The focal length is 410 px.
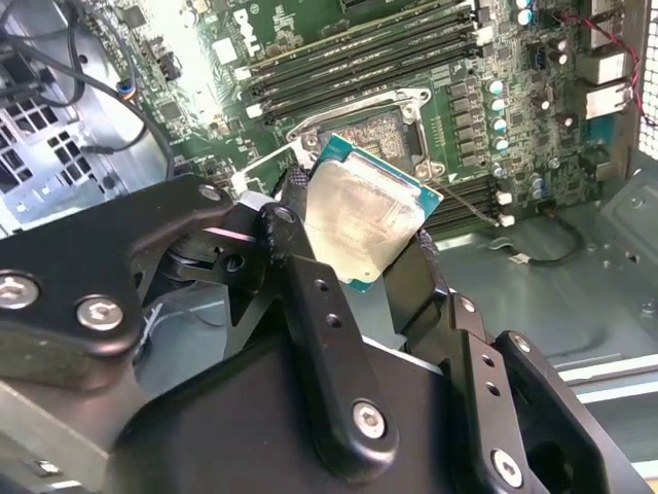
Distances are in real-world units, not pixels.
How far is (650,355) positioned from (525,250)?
0.359 feet

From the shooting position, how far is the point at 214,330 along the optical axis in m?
0.342

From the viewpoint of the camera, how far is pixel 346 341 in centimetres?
7.5

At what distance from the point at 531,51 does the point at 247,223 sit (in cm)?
24.0

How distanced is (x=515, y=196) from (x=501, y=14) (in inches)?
5.05

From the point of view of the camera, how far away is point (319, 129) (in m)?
0.285

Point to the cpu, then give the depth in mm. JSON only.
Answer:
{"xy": [365, 220], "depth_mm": 143}

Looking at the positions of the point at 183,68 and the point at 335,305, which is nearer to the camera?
the point at 335,305

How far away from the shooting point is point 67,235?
7.0 centimetres

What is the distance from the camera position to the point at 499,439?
0.234ft

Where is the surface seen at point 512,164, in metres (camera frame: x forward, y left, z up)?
(0.299, -0.136, 0.060)

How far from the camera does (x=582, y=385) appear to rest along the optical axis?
0.677 ft

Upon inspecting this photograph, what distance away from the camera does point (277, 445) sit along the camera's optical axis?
0.193ft

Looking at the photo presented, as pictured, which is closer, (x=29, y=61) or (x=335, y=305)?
(x=335, y=305)

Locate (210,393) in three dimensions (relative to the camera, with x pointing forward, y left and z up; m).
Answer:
(0.061, 0.018, -0.022)

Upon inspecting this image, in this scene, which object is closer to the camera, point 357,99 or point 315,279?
point 315,279

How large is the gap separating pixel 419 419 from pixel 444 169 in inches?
9.94

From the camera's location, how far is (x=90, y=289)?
6.3cm
